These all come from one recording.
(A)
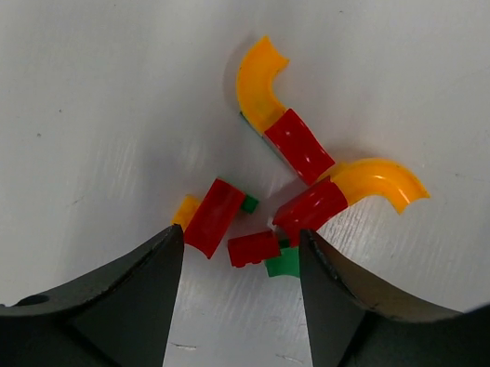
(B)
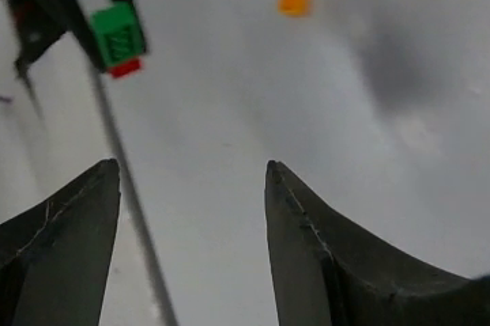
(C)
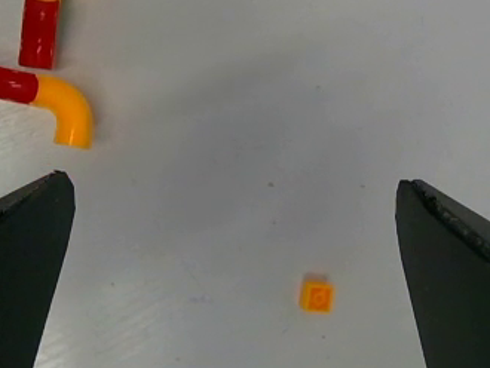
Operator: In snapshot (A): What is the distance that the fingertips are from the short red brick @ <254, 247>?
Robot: 27 mm
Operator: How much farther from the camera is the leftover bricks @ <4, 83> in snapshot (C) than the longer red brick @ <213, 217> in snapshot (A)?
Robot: 117 mm
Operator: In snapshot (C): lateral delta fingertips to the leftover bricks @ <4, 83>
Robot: left: 117 mm
